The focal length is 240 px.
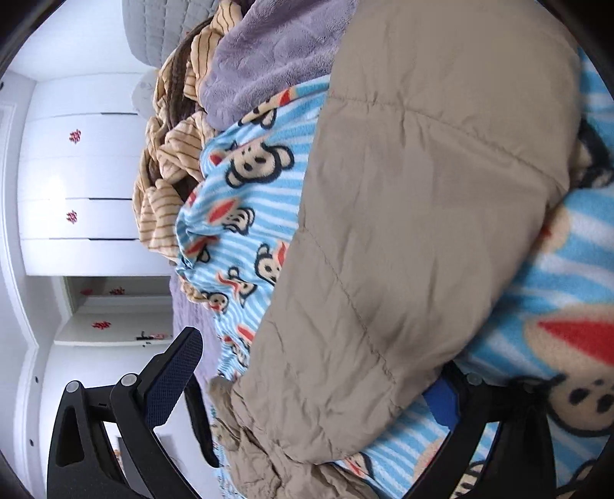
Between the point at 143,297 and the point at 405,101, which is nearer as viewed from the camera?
the point at 405,101

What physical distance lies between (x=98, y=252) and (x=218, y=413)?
7.567ft

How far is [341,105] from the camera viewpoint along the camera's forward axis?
12.6 cm

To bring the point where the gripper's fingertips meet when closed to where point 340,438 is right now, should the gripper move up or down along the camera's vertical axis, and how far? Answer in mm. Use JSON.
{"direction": "down", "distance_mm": 96}

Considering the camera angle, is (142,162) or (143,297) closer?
(142,162)

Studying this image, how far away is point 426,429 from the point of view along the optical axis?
10.7 cm

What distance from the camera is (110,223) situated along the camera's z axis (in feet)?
5.521

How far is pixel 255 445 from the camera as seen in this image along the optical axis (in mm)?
345

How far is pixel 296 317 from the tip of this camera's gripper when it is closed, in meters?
0.052

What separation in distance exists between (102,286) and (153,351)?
189.9 centimetres

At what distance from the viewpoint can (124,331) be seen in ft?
7.240

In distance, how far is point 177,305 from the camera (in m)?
1.157

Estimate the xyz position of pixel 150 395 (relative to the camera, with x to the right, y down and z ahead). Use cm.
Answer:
(-5.3, 4.7, 6.0)

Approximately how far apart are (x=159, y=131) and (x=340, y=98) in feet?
1.537

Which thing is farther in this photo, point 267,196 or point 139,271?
point 139,271

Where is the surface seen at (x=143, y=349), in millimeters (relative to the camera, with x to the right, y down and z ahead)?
(-1703, 945, 2009)

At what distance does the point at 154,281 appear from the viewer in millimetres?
3314

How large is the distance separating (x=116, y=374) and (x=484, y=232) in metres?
2.830

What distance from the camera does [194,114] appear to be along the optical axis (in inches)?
13.00

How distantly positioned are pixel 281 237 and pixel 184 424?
231.8 cm

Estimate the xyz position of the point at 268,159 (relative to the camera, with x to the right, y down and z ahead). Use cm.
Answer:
(-3.0, -9.6, 20.5)

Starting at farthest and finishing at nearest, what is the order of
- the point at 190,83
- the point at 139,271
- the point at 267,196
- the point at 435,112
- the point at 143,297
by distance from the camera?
the point at 143,297
the point at 139,271
the point at 190,83
the point at 267,196
the point at 435,112

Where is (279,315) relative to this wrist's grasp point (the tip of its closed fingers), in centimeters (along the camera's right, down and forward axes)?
(-2.0, 1.1, 7.6)

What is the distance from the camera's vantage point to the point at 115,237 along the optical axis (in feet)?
5.774

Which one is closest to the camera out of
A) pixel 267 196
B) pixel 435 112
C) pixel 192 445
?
pixel 435 112

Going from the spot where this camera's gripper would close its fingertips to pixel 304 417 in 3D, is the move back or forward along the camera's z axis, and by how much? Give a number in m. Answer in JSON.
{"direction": "forward", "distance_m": 0.045}

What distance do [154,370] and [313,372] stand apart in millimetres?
119
